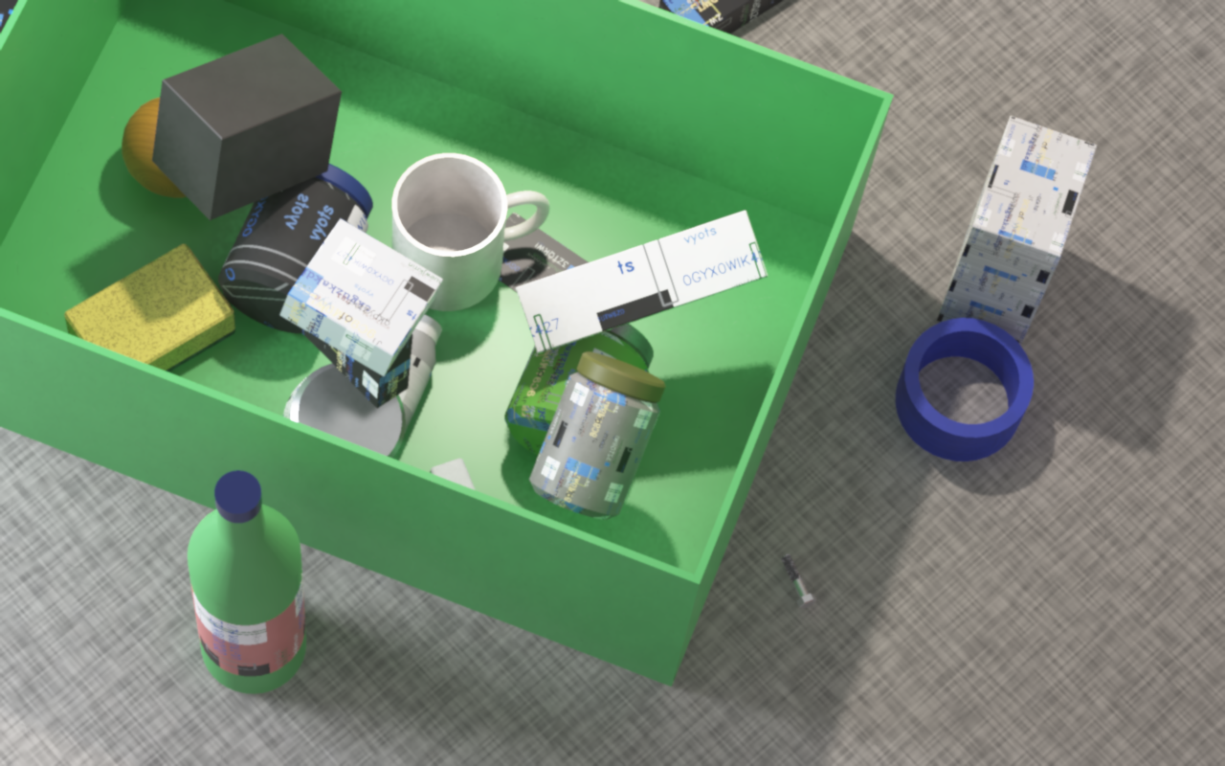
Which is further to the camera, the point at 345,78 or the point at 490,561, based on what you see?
the point at 345,78

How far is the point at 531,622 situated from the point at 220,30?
0.550 meters

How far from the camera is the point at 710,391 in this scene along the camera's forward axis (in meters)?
2.448

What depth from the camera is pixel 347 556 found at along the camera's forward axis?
2.368 m

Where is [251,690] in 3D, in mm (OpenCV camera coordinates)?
(-259, 221, 2326)

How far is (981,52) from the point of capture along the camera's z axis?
2.584m

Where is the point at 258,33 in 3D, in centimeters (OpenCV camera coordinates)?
(-27.7, -27.4, 254.3)

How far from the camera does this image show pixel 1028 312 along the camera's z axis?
2.424 meters

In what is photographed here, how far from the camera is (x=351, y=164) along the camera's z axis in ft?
8.212

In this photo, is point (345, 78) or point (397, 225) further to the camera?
point (345, 78)

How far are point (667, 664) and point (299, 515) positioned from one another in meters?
0.285

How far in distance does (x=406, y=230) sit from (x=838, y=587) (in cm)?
42.9

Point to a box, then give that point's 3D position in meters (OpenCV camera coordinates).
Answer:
(641, 281), at (0.021, -0.072, 2.325)

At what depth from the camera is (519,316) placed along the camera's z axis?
246.2cm

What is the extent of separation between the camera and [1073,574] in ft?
7.914

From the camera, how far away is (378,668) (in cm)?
234.6

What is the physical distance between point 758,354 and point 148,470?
0.468 meters
